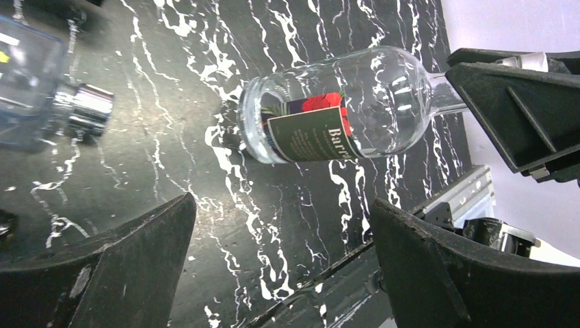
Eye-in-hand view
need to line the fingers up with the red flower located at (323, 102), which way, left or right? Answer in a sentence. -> To grasp the red flower located at (323, 102), the jaws have to slide right.
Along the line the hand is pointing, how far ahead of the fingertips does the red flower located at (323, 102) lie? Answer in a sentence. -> The approach depth from the fingertips to the red flower located at (323, 102) is about 9.6 cm.
